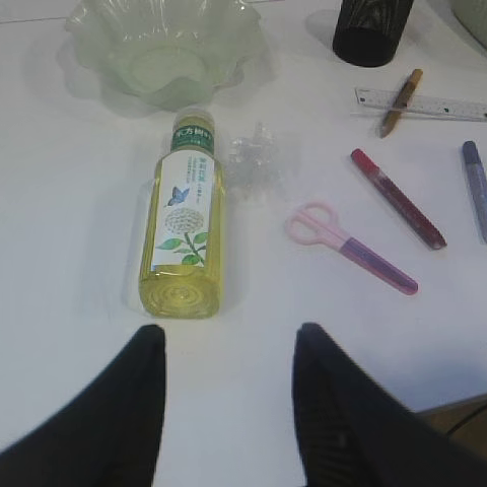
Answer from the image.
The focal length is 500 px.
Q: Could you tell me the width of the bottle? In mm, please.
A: 58
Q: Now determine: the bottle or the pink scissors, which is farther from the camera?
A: pink scissors
